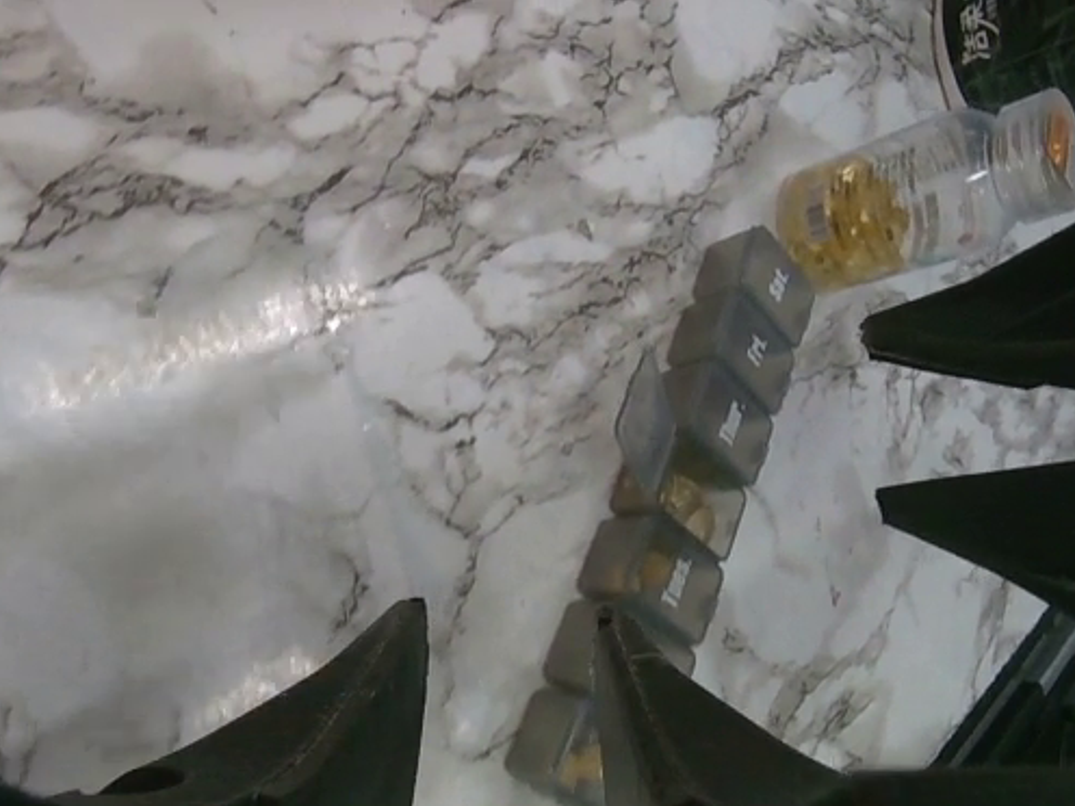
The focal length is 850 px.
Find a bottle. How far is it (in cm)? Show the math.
Location: (909, 196)
Endpoints: (911, 125), (949, 259)
Apparent span = √((949 - 911)² + (259 - 125)²) = 139 px
True span ≈ 4.8 cm
Depth = focal length × true span / apparent span = 850 × 4.8 / 139 = 29.4 cm
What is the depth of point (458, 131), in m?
0.236
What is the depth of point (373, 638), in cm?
12.7
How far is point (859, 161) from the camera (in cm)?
30.7
